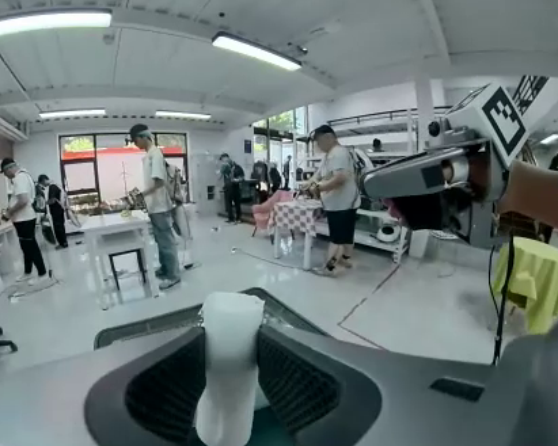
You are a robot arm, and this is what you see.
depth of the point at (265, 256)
2.79 m.
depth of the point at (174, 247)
1.88 m.
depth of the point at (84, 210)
3.62 m.
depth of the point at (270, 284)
2.11 m.
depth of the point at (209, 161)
5.12 m.
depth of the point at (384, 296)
1.92 m.
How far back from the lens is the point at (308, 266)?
2.39 m.
